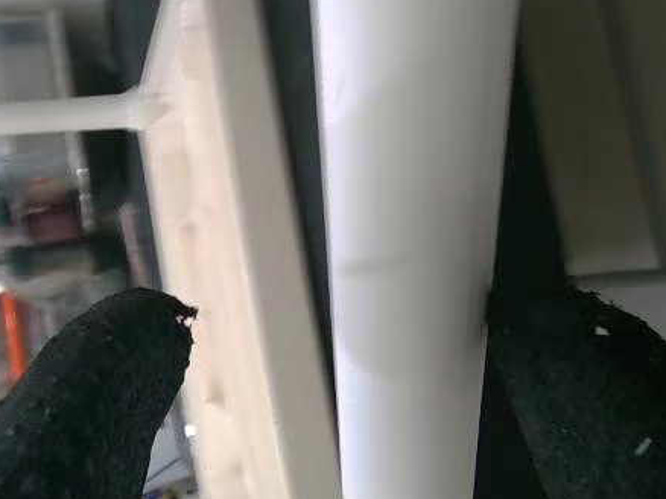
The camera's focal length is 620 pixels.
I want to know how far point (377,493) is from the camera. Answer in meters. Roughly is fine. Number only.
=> 0.12
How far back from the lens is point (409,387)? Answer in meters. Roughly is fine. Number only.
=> 0.11
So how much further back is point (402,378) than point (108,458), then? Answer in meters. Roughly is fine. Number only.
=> 0.04
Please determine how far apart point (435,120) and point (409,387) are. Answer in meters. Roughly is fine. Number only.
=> 0.05
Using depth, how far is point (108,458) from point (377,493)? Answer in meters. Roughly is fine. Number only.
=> 0.07
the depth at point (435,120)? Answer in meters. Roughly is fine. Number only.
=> 0.09
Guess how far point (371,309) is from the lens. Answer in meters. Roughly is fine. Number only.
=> 0.10
